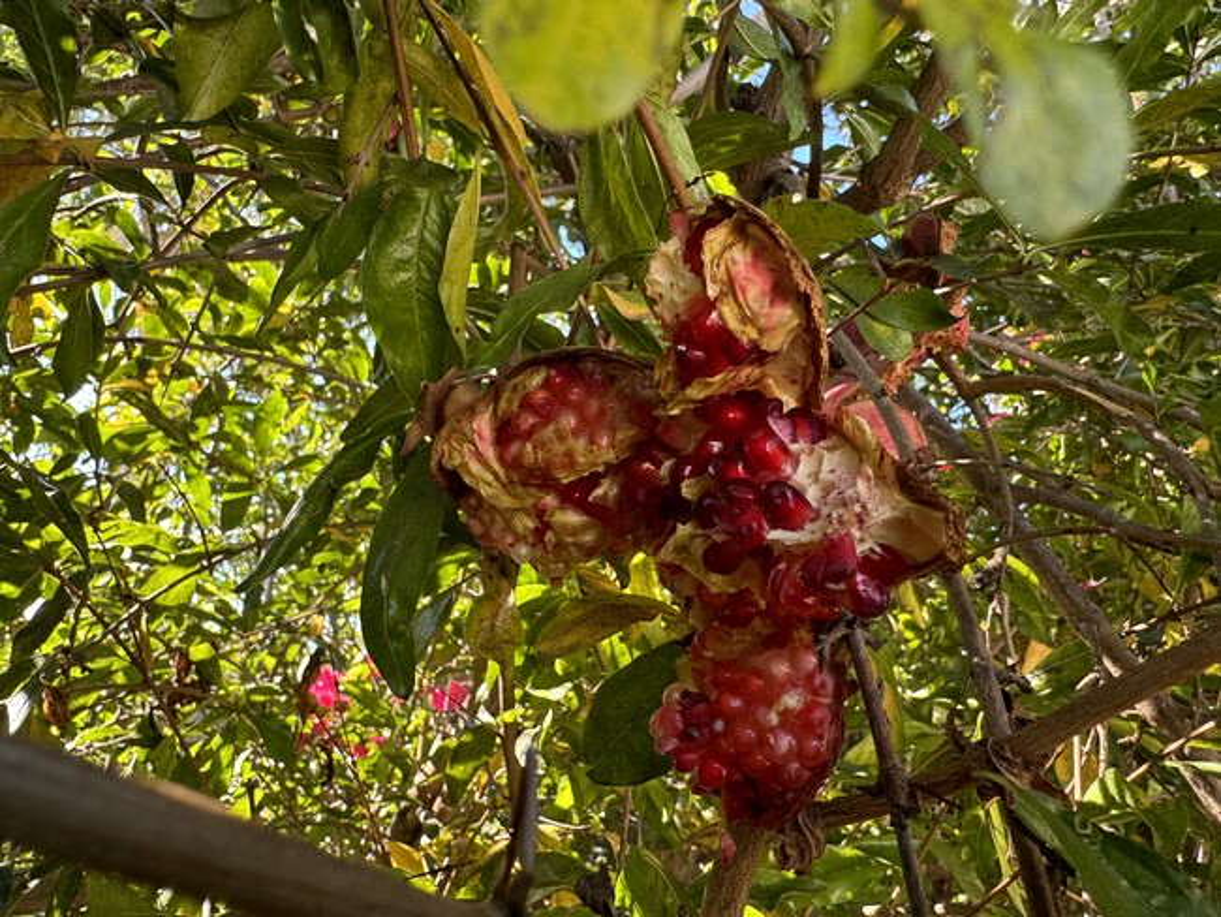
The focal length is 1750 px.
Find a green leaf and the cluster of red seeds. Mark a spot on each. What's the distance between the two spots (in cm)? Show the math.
Green leaf: pixel (401, 572), depth: about 38.8 cm
Cluster of red seeds: pixel (754, 722), depth: about 35.4 cm
Gap in the image plane: about 8.1 cm
Depth gap = 38.8 - 35.4 = 3.4 cm
Distance = sqrt(gap in the image plane^2 + depth gap^2) = sqrt(8.1^2 + 3.4^2) = 8.8 cm
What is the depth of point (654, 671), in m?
0.421
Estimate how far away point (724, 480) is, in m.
0.343
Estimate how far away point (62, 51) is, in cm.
46.6
